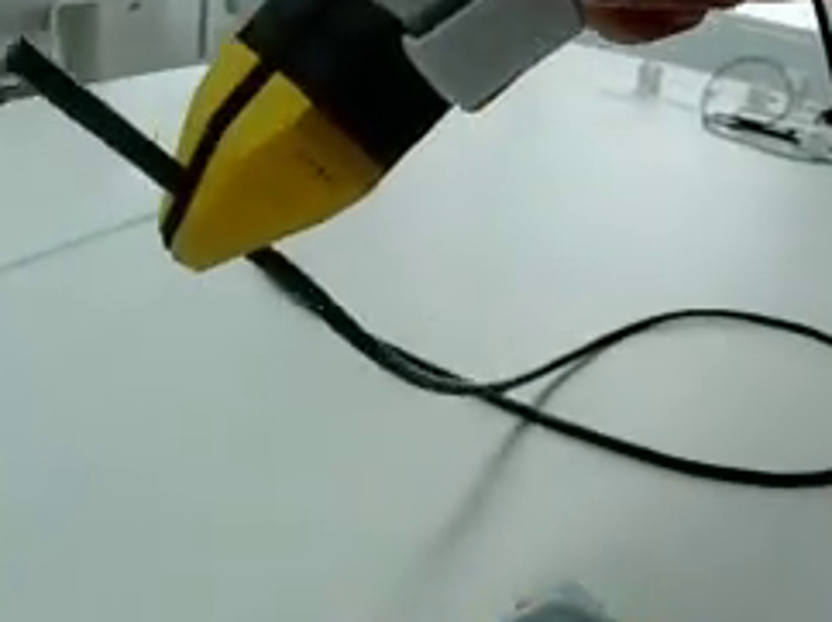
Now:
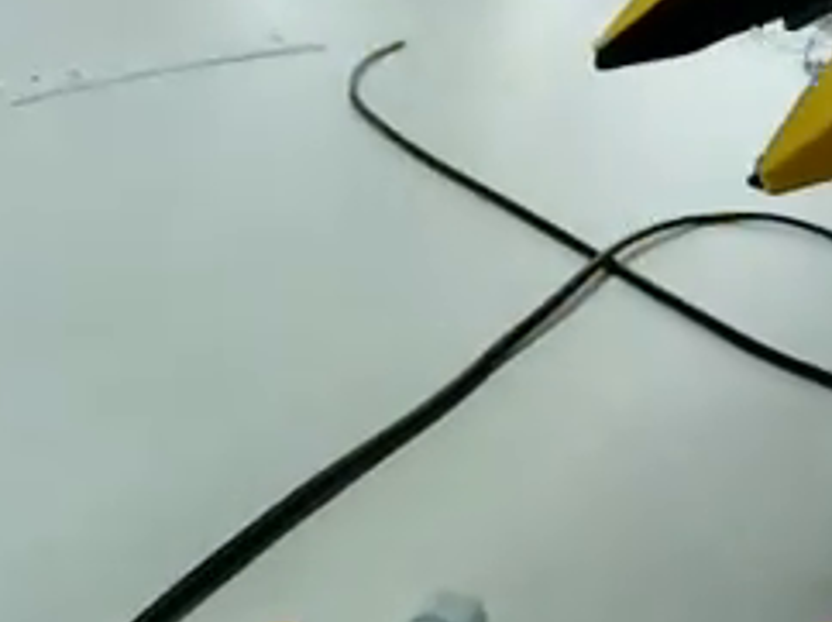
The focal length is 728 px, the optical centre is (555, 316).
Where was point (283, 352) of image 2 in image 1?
[225, 551]
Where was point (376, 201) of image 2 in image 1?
[292, 369]
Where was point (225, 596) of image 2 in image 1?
out of view
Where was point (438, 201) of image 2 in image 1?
[352, 359]
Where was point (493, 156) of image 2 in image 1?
[401, 297]
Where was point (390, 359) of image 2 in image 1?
[326, 543]
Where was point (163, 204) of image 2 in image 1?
[88, 403]
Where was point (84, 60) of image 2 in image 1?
out of view
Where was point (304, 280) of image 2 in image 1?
[233, 469]
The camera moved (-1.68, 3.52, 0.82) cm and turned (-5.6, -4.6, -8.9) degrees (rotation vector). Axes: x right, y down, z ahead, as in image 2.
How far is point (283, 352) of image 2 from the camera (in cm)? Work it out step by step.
In image 1: (225, 551)
Lens distortion: too large to triangulate
Depth by eye: about 27.4 cm
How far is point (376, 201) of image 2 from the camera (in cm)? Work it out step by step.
In image 1: (292, 369)
Lens distortion: too large to triangulate
Depth by eye: about 39.5 cm
